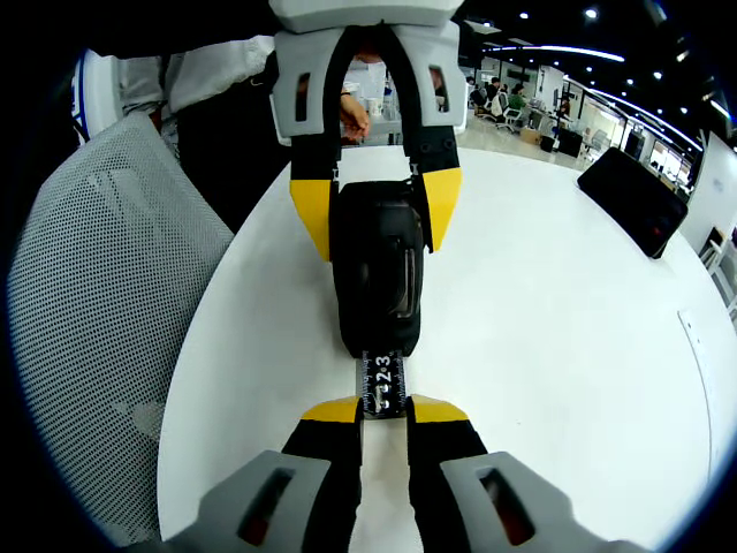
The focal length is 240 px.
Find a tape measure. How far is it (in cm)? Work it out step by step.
Pixel: (382, 369)
Opposite edges: (363, 385), (405, 383)
Apparent size = sqrt((405 - 363)^2 + (385 - 383)^2) = 42 px
Actual size ≈ 2.1 cm
Depth = focal length * actual size / apparent size = 240 * 2.1 / 42 = 12.0 cm
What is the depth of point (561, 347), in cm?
13.8
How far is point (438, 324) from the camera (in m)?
0.160
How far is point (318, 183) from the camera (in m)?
0.109
